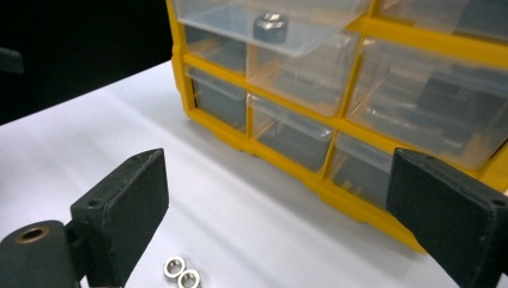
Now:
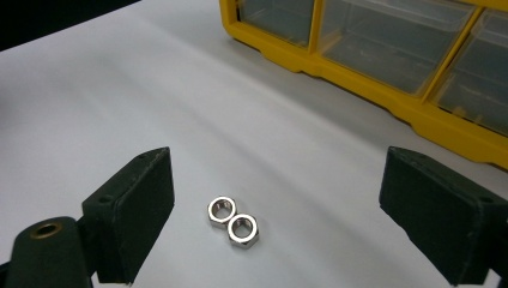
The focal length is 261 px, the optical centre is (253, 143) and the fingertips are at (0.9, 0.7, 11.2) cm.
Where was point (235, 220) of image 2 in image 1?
[184, 275]
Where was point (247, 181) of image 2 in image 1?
[195, 242]
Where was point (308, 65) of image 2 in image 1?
[247, 147]
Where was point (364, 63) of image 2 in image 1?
[282, 149]
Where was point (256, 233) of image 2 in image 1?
[199, 284]
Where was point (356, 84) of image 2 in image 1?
[279, 163]
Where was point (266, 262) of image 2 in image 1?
out of view
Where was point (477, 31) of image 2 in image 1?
[337, 143]
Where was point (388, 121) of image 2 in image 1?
[302, 191]
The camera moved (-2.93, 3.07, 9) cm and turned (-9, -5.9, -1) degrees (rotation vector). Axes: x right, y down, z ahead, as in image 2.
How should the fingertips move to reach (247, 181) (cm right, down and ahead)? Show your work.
In image 1: (195, 242)
Lens distortion: small
Corrected for the turn = (195, 242) rotated by (9, 5.9, 1) degrees = (223, 195)
Disparity in x = 223 - 247 = -24 px
Pixels from centre = 223 - 253 = -30 px
Depth = (focal length * move right - pixels from centre * move ahead) / disparity = (261 * (-2.93) - (-30) * 9) / (-24) = (-764.73 - (-270)) / (-24) = -494.73 / (-24) = 20.6 cm
Right of the camera = (x - centre x) * depth / focal length = (247 - 253) * 20.6 / 261 = -0.5 cm
Down from the camera = (y - centre y) * depth / focal length = (181 - 143) * 20.6 / 261 = 3.0 cm
From the fingertips = (right, down, depth) - fingertips = (-0.5, 3.0, 20.6) - (0.9, 0.7, 11.2) = (-1.4, 2.3, 9.4) cm
Would the fingertips close on that exact spot? no
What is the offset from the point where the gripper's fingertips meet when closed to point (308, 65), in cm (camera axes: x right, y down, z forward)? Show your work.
In image 1: (247, 147)
Lens distortion: small
Corrected for the turn = (247, 147) rotated by (9, 5.9, 1) degrees = (274, 106)
Disparity in y = 106 - 65 = 41 px
Pixels from centre = 106 - 143 = -37 px
Depth = (focal length * move down - pixels from centre * move ahead) / disparity = (261 * 3.07 - (-37) * 9) / 41 = (801.27 - (-333)) / 41 = 1134.27 / 41 = 27.7 cm
Right of the camera = (x - centre x) * depth / focal length = (308 - 253) * 27.7 / 261 = 5.8 cm
Down from the camera = (y - centre y) * depth / focal length = (65 - 143) * 27.7 / 261 = -8.3 cm
From the fingertips = (right, down, depth) - fingertips = (5.8, -8.3, 27.7) - (0.9, 0.7, 11.2) = (4.9, -9.0, 16.5) cm
Would the fingertips close on that exact spot? no
